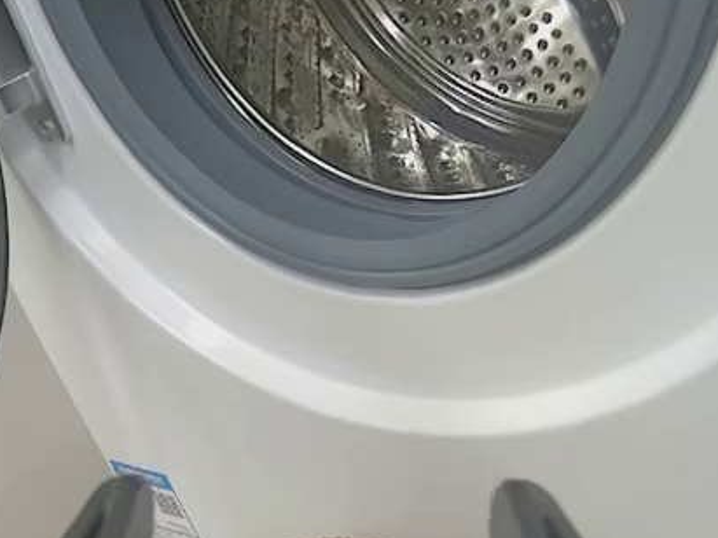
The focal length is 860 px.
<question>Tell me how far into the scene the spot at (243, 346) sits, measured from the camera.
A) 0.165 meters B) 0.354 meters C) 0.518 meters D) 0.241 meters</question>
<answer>C</answer>
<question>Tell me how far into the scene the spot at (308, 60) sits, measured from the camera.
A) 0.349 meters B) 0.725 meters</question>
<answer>B</answer>
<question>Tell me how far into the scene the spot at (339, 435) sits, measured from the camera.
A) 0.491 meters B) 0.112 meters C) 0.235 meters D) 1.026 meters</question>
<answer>A</answer>
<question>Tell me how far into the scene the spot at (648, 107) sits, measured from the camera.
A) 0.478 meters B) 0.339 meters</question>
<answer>B</answer>
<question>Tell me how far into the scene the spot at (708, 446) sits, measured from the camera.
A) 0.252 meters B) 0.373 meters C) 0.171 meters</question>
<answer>B</answer>
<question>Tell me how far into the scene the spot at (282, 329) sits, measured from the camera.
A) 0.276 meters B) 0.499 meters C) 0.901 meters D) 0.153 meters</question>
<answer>B</answer>
